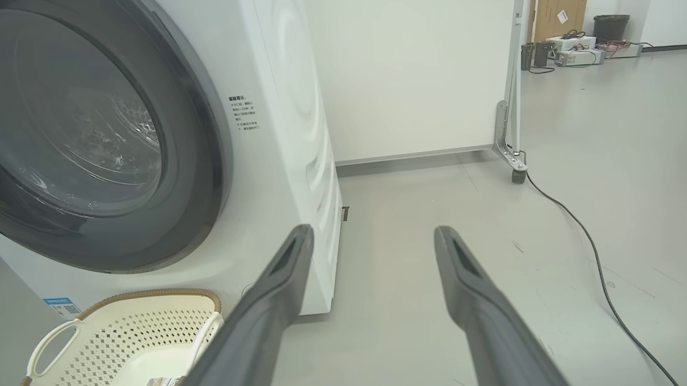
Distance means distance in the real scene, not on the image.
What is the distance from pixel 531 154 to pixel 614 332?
2.637 feet

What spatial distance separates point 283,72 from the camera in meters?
0.49

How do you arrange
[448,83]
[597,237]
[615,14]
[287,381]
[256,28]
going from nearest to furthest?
[256,28] → [287,381] → [597,237] → [448,83] → [615,14]

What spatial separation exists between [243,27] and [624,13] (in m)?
3.11

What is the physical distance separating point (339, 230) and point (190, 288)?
394mm

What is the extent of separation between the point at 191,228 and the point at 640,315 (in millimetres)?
813

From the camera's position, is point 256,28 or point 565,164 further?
point 565,164

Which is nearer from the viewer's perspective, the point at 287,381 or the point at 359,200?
the point at 287,381

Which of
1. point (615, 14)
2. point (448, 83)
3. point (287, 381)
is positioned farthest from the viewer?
point (615, 14)

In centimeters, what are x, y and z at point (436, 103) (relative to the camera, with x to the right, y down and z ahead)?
(29.6, -28.8, 102.3)

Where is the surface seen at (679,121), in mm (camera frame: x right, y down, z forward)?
(1434, -313, 1244)

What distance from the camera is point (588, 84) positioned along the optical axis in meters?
1.86

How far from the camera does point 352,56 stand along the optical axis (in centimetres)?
95.6

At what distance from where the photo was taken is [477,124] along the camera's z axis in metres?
1.06

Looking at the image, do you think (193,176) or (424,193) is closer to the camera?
(193,176)

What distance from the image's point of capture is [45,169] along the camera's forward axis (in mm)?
514

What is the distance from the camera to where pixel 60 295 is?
606 mm

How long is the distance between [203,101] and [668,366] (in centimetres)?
80.9

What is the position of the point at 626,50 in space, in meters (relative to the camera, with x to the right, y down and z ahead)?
(2.051, -1.038, 2.201)

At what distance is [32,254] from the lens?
55.5 centimetres

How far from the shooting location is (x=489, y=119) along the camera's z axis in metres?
1.05

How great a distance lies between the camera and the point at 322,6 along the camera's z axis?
35.27 inches

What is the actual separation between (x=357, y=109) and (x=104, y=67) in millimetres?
706
